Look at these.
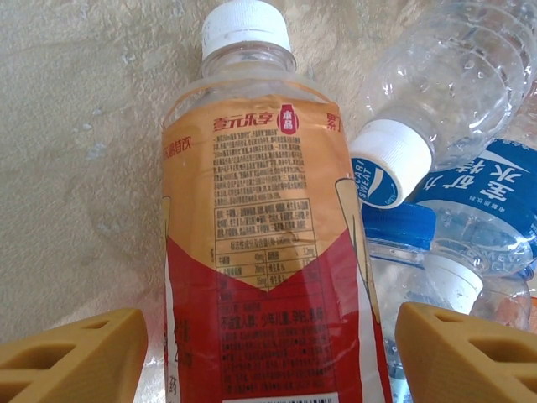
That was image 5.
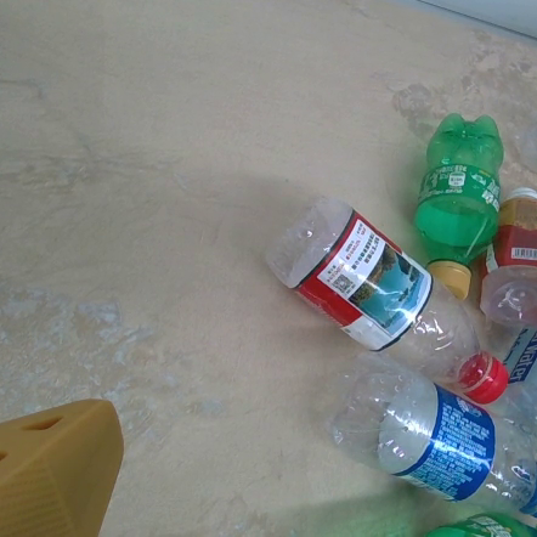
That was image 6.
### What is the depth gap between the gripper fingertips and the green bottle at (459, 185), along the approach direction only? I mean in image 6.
26 centimeters

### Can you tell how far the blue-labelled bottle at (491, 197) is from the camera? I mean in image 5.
15 centimeters

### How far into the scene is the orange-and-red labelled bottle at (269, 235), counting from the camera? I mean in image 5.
7 centimeters

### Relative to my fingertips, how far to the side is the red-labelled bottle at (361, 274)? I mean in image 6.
2 centimeters right

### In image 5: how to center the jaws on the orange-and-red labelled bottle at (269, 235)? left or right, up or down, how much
0 centimeters right, 3 centimeters up

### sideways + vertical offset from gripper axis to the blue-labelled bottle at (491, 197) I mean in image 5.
10 centimeters right, 1 centimeter up

